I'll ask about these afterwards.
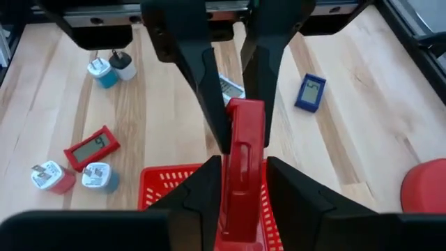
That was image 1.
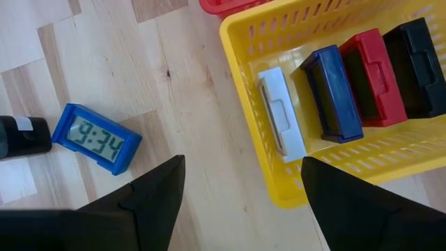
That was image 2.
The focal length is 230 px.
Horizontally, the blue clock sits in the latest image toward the left.
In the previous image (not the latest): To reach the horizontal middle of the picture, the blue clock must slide left.
